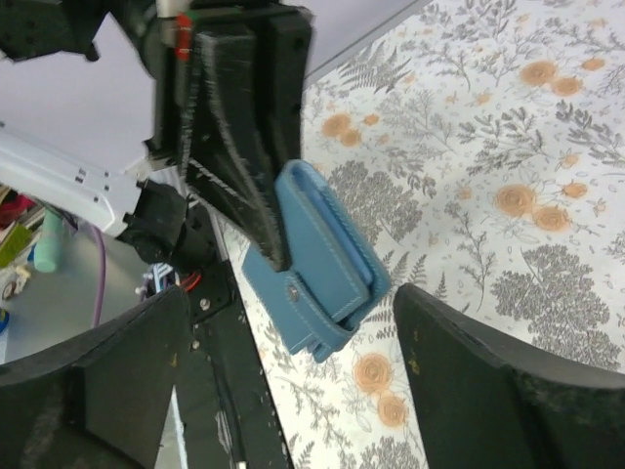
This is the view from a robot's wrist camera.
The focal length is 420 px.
**Question:** Hey, which is nearer the camera, the spot at pixel (13, 241) or the spot at pixel (71, 81)? Reply in plain English.
**Answer:** It looks like the spot at pixel (71, 81) is nearer.

**Question:** What is the depth value of the spot at pixel (133, 382)? Reply in plain English.
**Answer:** That's 90 mm.

**Question:** How far apart are the spot at pixel (551, 27) and the spot at pixel (133, 382) in real space, point to point? Reply in plain English.
**Answer:** Estimated: 646 mm.

**Question:** Is the gap between the camera and the spot at pixel (258, 112) smaller than 500 mm? Return a boolean.
**Answer:** True

**Question:** Looking at this photo, what's the depth of the spot at pixel (247, 235)? Reply in plain English.
**Answer:** 241 mm, roughly.

**Question:** Which is the far one, the spot at pixel (492, 231) or the spot at pixel (551, 27)? Reply in plain English.
**Answer:** The more distant is the spot at pixel (551, 27).

